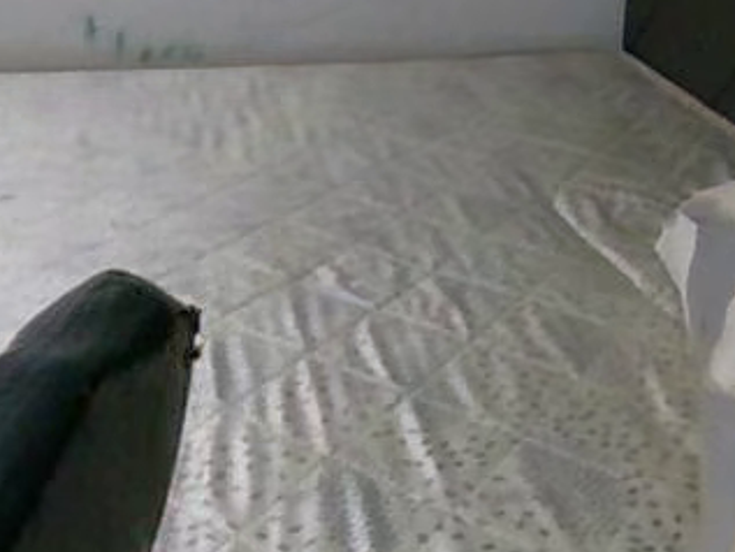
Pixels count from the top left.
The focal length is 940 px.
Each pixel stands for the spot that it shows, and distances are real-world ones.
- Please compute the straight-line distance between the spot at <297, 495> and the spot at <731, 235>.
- 393 millimeters
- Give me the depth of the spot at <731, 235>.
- 737 millimeters
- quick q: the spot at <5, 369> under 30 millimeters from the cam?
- no
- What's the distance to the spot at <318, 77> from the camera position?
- 1394 millimeters
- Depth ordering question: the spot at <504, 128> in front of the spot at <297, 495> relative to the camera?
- no
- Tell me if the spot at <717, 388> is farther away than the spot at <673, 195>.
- no
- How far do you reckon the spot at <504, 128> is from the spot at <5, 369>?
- 1187 millimeters
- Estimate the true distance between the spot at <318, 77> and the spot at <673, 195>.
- 571 millimeters
